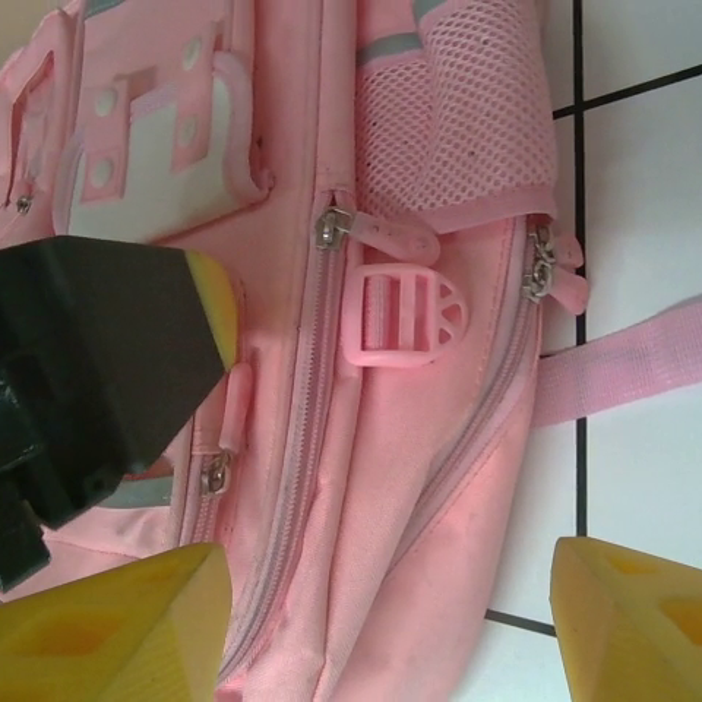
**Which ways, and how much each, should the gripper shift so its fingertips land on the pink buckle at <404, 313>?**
right: 0.006 metres; up: 0.003 metres; forward: 0.103 metres

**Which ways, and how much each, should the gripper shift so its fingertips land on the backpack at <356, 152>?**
left: 0.010 metres; up: 0.045 metres; forward: 0.155 metres

